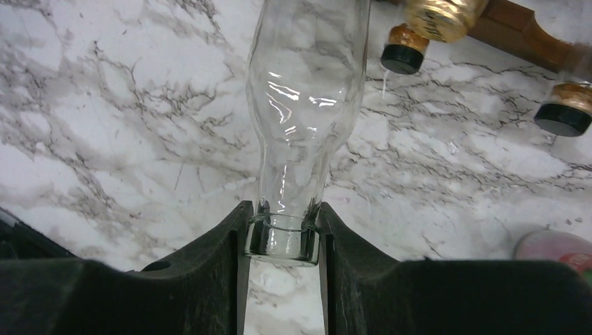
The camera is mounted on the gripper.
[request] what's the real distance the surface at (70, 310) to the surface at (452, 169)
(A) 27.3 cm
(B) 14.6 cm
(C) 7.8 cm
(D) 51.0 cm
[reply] A
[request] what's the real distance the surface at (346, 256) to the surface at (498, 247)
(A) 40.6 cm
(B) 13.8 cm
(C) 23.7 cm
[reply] C
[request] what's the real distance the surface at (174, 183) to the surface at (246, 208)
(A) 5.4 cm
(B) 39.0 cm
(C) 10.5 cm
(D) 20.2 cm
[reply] D
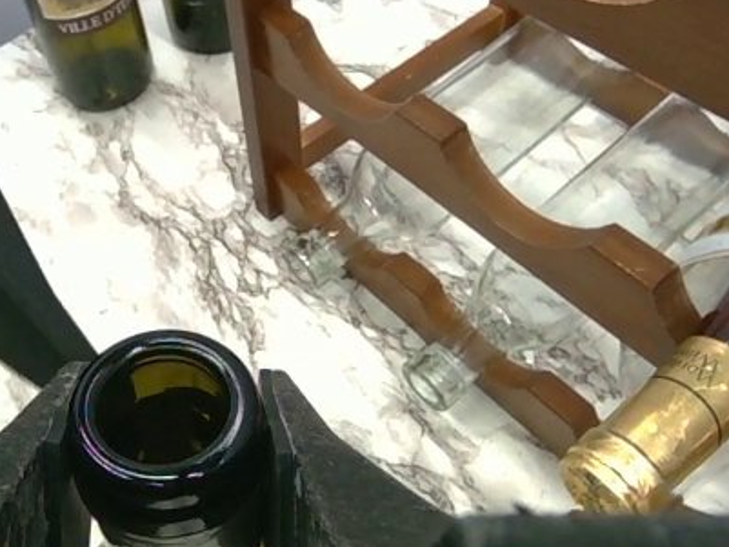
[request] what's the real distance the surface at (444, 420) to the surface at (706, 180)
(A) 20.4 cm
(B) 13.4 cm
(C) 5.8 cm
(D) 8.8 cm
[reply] A
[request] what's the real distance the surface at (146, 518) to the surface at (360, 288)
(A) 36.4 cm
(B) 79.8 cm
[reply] A
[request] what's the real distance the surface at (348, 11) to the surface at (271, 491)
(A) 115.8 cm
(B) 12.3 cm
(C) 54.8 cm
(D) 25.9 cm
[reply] C
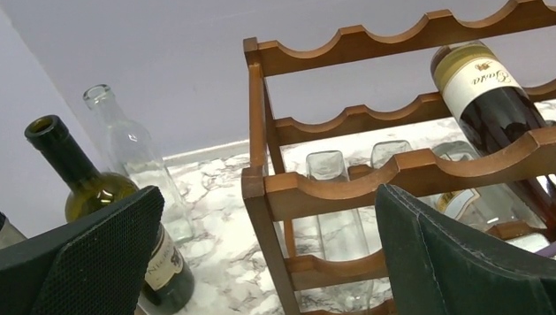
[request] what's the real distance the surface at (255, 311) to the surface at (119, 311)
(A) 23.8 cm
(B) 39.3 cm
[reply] B
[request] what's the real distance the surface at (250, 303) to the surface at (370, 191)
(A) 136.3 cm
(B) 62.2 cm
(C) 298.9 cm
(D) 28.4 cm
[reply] D
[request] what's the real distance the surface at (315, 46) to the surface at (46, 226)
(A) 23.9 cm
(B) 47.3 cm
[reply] B
